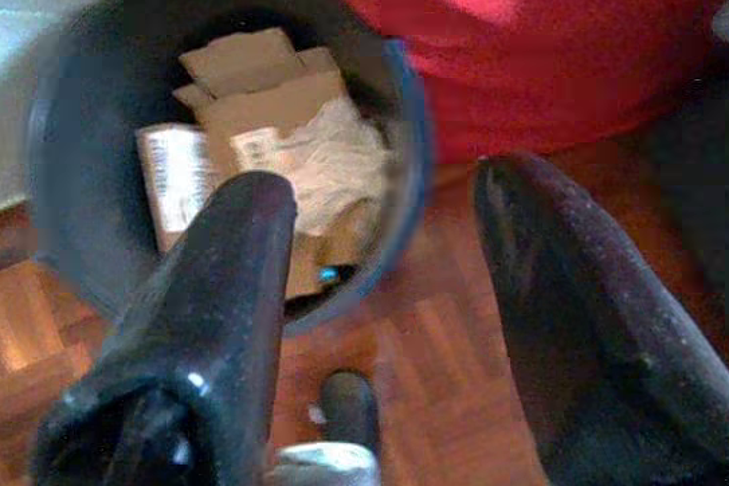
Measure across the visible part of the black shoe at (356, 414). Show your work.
Actual span ≈ 6.1 cm
Edges: (322, 414), (377, 414)
Span in the image = 377 − 322 = 55 px
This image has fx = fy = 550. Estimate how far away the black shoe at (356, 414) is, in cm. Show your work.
Distance from the camera = focal length × actual span / span in the image = 550 × 6.1 / 55 = 61.0 cm
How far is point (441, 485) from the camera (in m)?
0.637
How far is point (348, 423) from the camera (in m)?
0.564
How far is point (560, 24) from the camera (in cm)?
39.1
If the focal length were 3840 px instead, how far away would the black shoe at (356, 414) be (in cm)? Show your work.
Distance from the camera = focal length × actual span / span in the image = 3840 × 6.1 / 55 = 425.9 cm
